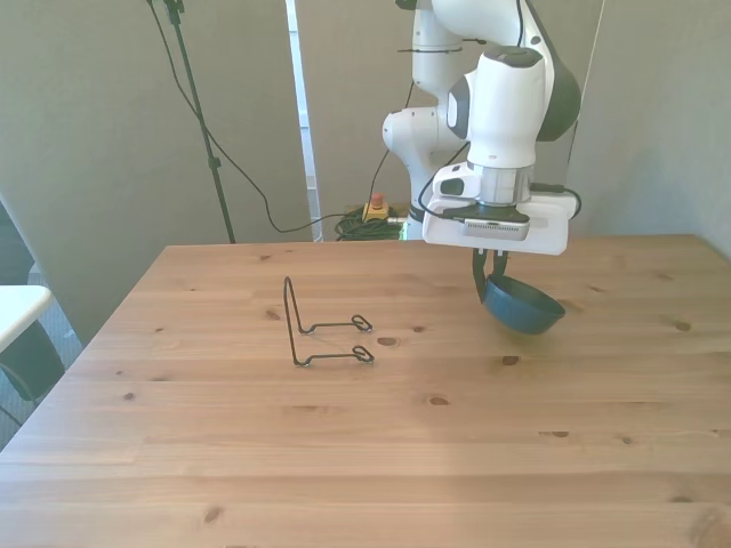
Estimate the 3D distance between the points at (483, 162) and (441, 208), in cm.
9.1
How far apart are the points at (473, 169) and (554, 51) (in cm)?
23.5
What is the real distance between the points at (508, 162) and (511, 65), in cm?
10.8
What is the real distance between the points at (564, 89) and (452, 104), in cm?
14.8
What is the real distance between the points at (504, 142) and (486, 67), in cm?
8.7
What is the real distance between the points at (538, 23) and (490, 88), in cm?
23.5
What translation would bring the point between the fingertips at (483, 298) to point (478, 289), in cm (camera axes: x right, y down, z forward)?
-1.3, -1.5, -1.7
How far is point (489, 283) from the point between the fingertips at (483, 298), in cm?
3.6
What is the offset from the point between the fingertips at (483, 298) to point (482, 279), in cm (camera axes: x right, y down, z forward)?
-0.9, -3.0, -2.8
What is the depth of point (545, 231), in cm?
60.0
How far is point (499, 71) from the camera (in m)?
0.508
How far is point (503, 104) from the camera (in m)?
0.517
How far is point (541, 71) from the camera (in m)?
0.516
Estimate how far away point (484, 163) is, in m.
0.559
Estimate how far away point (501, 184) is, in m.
0.561
